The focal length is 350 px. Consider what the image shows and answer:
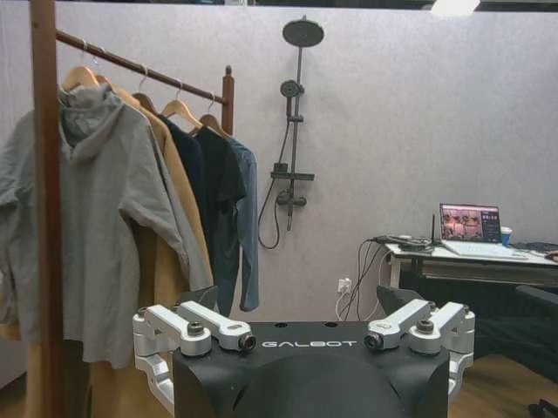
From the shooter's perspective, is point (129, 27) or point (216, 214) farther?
point (129, 27)

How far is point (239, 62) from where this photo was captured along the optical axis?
2260 mm

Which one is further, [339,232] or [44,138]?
[339,232]

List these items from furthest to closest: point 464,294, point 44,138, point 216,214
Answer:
point 464,294 → point 216,214 → point 44,138

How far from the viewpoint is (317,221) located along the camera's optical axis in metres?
2.32

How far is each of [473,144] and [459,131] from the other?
12.7 centimetres

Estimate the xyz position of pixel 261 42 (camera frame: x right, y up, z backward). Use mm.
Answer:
(-127, 1119, -2238)

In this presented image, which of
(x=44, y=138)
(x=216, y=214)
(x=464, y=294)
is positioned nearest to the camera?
(x=44, y=138)

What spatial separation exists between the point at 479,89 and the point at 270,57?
1346mm

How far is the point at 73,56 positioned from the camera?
2.33 meters

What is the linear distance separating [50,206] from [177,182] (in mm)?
307

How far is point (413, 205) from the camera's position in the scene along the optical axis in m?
2.26

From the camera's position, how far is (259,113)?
2.28 meters

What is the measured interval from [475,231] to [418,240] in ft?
1.13

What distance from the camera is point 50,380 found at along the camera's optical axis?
84.0 centimetres

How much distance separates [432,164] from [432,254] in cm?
72.8

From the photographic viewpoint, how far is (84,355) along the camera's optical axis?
0.82 m

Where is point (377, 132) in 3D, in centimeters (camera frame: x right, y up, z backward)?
(62.8, 52.4, -223.7)

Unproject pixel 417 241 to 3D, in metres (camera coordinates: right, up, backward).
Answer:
(0.795, -0.166, -1.999)

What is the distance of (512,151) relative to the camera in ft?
7.17

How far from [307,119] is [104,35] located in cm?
149.3

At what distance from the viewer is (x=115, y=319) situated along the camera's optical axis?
0.82 m
